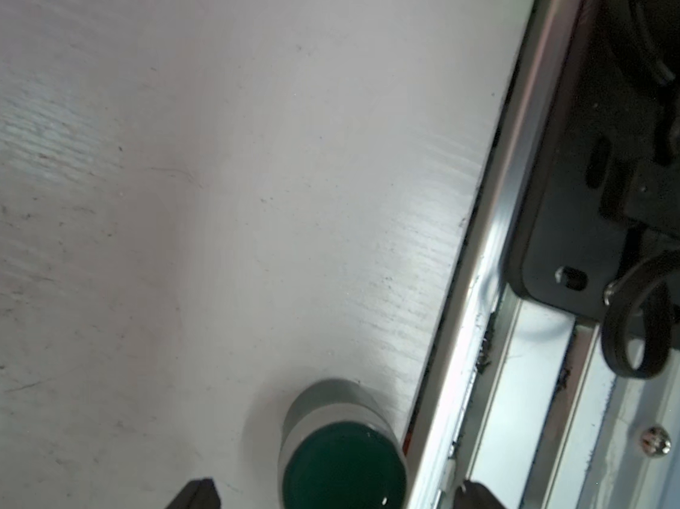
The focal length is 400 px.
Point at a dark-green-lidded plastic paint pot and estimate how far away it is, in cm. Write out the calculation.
Position in the image: (339, 462)
Edges: (279, 466), (405, 466)
Size in pixels = 405 - 279 = 126 px
True size: about 3.1 cm
Depth = focal length * true size / size in pixels = 400 * 3.1 / 126 = 9.8 cm
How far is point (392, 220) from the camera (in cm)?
13.1
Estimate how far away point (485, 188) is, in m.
0.134
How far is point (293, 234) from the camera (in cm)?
12.8
